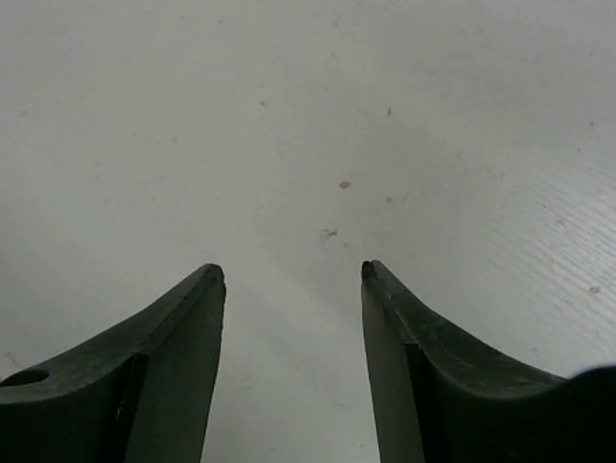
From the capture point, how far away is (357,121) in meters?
0.290

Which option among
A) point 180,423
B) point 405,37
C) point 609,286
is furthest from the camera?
point 405,37

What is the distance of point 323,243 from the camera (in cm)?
27.9

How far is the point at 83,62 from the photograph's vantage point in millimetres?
343

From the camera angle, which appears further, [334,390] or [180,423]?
[334,390]

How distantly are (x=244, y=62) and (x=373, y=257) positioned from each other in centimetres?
13.9

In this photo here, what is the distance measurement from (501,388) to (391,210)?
0.212 m

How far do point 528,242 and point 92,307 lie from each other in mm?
232

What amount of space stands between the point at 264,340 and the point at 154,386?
0.190 m

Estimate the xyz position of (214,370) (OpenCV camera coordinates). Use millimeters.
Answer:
(-24, 35, 140)

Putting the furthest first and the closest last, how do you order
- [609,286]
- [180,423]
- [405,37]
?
[405,37] > [609,286] > [180,423]

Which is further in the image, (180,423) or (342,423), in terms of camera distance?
(342,423)

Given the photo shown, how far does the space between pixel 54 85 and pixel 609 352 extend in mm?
347

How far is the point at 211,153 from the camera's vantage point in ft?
1.006

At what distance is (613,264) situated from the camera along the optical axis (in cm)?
24.5

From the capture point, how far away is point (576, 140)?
0.261 meters

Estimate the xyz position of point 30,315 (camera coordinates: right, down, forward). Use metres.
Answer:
(-0.158, 0.048, 0.311)

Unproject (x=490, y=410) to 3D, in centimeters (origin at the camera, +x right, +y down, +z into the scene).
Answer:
(1.5, 1.5, 4.5)

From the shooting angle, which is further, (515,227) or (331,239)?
(331,239)

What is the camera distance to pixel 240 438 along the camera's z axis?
0.267 meters

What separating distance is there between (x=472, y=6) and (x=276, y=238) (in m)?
0.165

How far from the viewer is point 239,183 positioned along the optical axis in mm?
298

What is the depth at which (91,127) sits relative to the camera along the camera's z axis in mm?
330
